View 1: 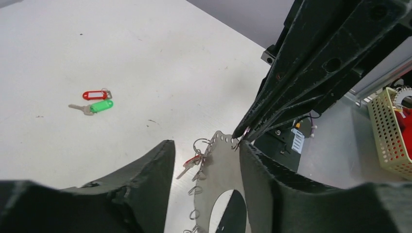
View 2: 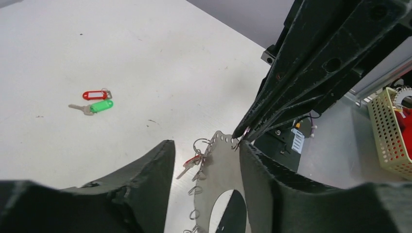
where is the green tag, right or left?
left

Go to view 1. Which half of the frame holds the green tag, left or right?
left

